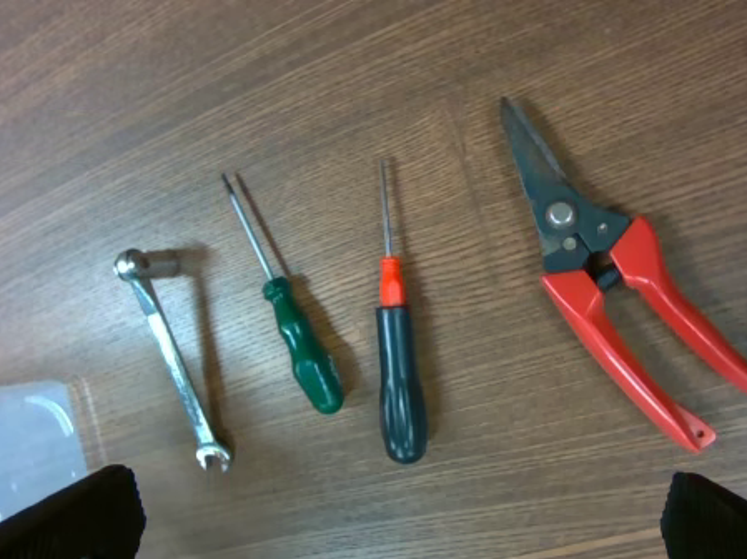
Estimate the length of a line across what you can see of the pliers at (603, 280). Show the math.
Physical size: about 5.0 cm
Edges: (563, 313), (656, 238)
Size in the image = sqrt((656 - 563)^2 + (313 - 238)^2) = 119 px
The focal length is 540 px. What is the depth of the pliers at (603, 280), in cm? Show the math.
Depth = focal length * physical size / size in the image = 540 * 5.0 / 119 = 22.7 cm
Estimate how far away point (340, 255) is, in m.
0.278
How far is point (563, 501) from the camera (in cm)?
25.3
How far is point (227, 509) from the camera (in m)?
0.302
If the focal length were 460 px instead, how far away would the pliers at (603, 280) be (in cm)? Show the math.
Depth = focal length * physical size / size in the image = 460 * 5.0 / 119 = 19.3 cm
